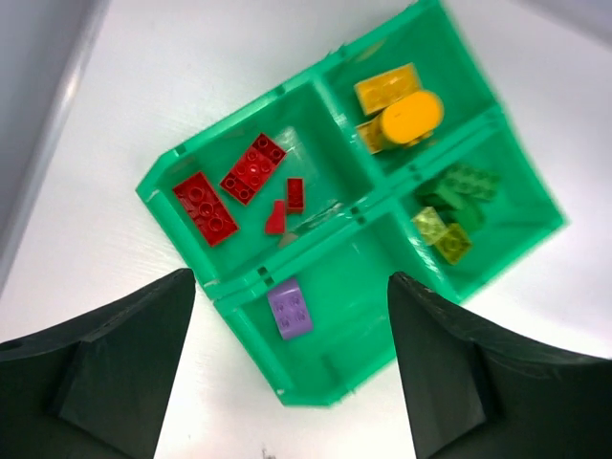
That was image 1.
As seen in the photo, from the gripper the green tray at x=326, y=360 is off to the right.
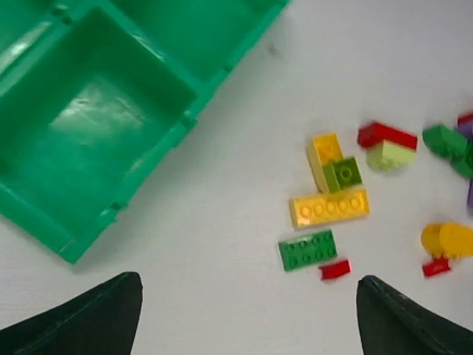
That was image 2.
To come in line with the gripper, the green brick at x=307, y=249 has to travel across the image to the left.
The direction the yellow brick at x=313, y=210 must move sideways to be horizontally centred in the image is left.
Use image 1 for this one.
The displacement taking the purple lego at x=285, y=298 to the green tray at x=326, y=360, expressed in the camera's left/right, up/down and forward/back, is 0.039 meters right, 0.061 meters down and 0.006 meters forward.
